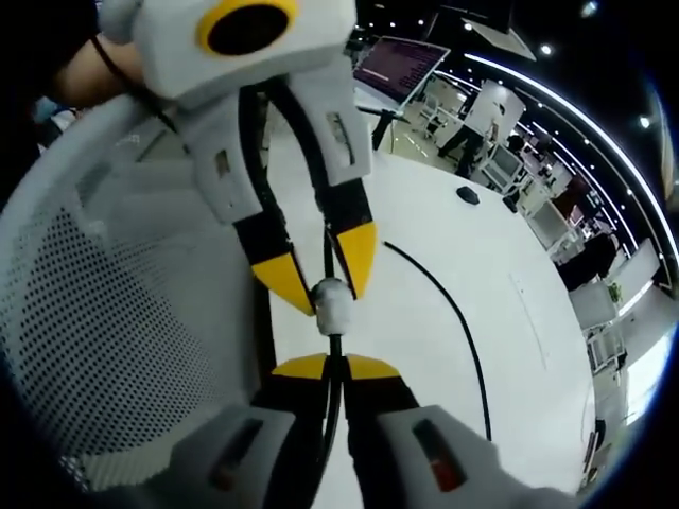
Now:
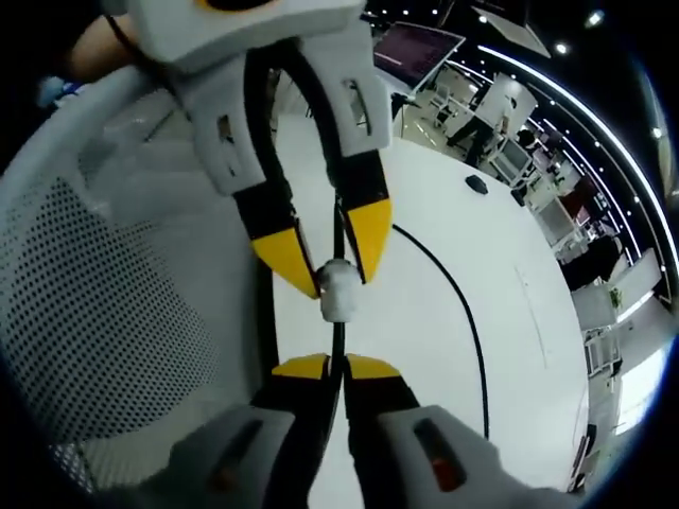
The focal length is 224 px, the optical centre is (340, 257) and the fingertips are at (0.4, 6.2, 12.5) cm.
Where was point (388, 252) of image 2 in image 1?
[377, 269]
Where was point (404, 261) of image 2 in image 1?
[395, 274]
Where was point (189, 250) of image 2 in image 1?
[188, 269]
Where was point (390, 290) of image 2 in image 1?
[383, 300]
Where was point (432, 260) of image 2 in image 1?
[422, 272]
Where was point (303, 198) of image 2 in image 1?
[295, 217]
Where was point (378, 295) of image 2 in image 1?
[370, 307]
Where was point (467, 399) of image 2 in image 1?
[465, 401]
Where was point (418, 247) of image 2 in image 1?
[408, 261]
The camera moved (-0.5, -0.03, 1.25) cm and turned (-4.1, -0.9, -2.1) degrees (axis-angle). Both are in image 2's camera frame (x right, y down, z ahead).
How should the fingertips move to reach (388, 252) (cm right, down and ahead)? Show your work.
Match in image 1: (377, 269)
Lens distortion: small
Corrected for the turn = (377, 269) rotated by (4.1, 0.9, 2.1) degrees = (380, 254)
Shift in x = 380 - 388 = -8 px, too small to triangulate
Depth ≈ 31.8 cm
Right of the camera ≈ 7.0 cm
Down from the camera ≈ -0.7 cm
Offset = (right, down, depth) - fingertips = (7.0, -0.7, 31.8) - (0.4, 6.2, 12.5) = (6.6, -6.9, 19.3) cm
Between the fingers? no
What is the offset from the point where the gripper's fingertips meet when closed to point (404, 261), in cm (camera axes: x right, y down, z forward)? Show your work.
Match in image 1: (395, 274)
Lens distortion: small
Corrected for the turn = (395, 274) rotated by (4.1, 0.9, 2.1) degrees = (398, 260)
Shift in x = 398 - 404 = -6 px, too small to triangulate
Depth ≈ 31.8 cm
Right of the camera ≈ 9.4 cm
Down from the camera ≈ 0.6 cm
Offset = (right, down, depth) - fingertips = (9.4, 0.6, 31.8) - (0.4, 6.2, 12.5) = (9.0, -5.6, 19.3) cm
Between the fingers? no
